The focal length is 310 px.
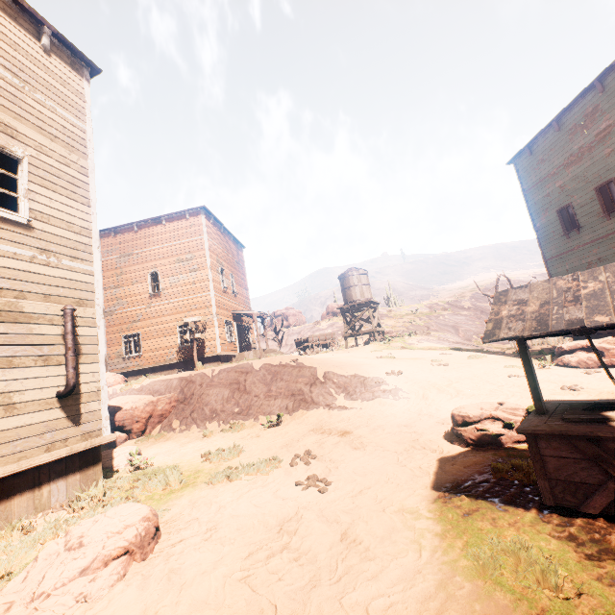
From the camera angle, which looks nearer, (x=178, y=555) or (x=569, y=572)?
(x=569, y=572)

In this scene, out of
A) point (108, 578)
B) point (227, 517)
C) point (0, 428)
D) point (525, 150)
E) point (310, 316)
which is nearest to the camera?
point (108, 578)

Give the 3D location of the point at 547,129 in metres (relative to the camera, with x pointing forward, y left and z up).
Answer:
(15.22, -11.87, 8.82)

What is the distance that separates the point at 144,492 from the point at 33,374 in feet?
10.3

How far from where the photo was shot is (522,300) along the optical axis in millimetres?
3637

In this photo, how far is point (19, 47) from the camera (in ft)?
23.2

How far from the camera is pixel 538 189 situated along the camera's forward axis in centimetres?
1642

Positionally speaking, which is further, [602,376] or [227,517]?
[602,376]

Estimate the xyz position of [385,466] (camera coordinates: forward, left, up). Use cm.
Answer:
(510, -130, -264)

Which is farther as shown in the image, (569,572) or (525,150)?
(525,150)

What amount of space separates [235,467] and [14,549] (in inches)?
131

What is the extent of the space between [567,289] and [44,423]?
28.6 ft

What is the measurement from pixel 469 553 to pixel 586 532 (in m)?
1.13

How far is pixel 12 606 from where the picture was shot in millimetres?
2883

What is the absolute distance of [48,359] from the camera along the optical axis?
6.26 m

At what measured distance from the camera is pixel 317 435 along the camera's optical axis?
7.97 meters

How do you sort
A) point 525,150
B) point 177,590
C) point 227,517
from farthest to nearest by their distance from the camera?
point 525,150, point 227,517, point 177,590

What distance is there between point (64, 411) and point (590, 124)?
21.0m

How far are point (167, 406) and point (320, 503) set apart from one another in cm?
1043

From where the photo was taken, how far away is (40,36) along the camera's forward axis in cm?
762

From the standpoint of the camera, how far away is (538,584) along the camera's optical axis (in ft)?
7.45

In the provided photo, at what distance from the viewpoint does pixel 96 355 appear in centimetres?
725

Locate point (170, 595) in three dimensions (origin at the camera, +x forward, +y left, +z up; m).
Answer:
(2.84, 1.26, -2.65)
